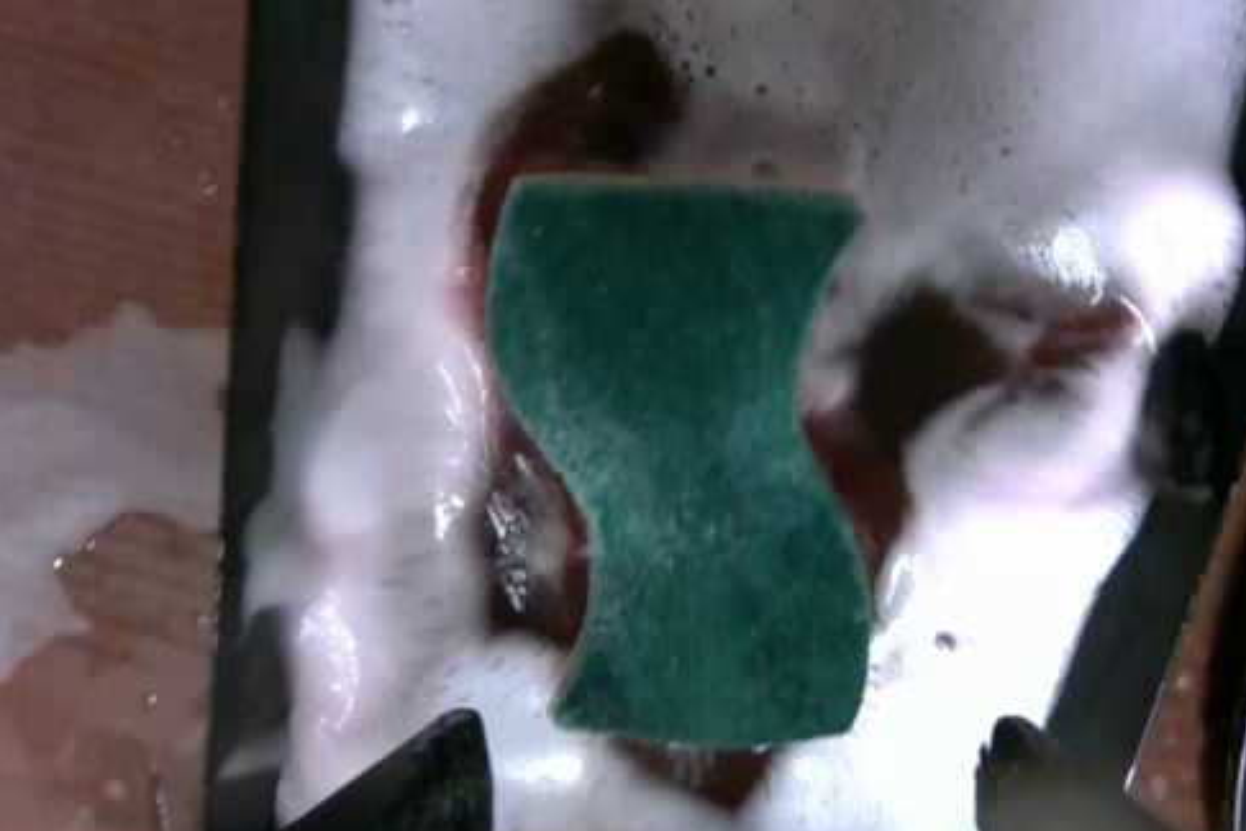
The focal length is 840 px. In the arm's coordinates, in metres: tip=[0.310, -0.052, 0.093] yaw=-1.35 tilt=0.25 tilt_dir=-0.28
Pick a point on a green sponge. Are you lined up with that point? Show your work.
Green sponge: at (683, 462)
Spot straight below the gripper: (686, 544)
Error right in the image ~ 0.000 m
Error up in the image ~ 0.017 m
Image right, in the arm's axes = (cos(yaw), sin(yaw)) = (cos(-1.35), sin(-1.35)) = (0.219, -0.976)
Image up, in the arm's axes = (-sin(yaw), cos(yaw)) = (0.976, 0.219)
Move = error right * image right + error up * image up = 0.000 * (0.219, -0.976) + 0.017 * (0.976, 0.219) = (0.017, 0.004) m
Target = tip + move = (0.310, -0.052) + (0.017, 0.004) = (0.327, -0.048) m
Length of the move = sqrt(0.017**2 + 0.004**2) = 0.017 m
Lined up (within 0.02 m)? 0.017 < 0.02, so yes
